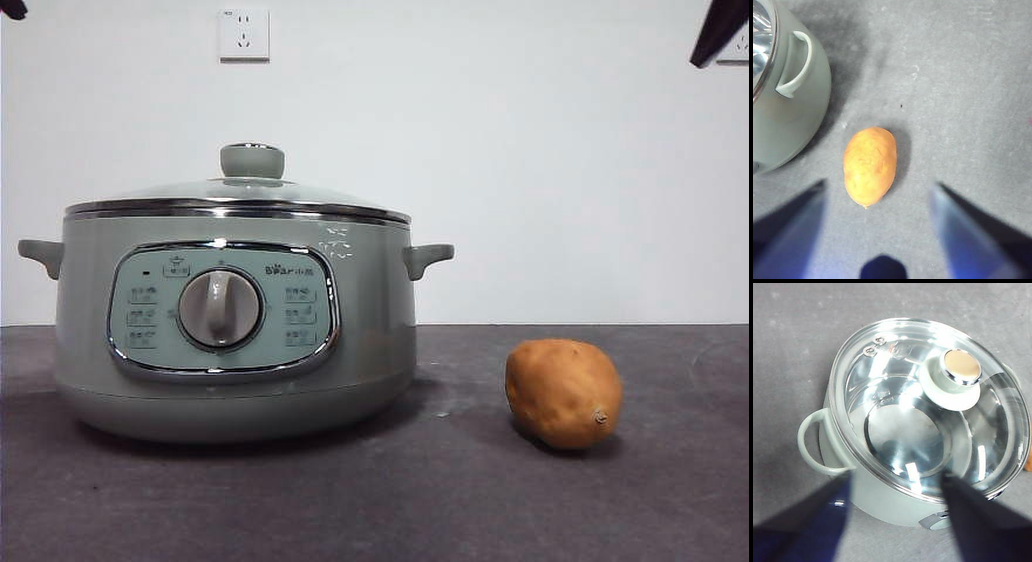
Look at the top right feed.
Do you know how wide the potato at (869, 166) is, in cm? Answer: 6.3
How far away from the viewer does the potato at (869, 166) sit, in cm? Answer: 30.1
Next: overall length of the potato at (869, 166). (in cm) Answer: 9.0
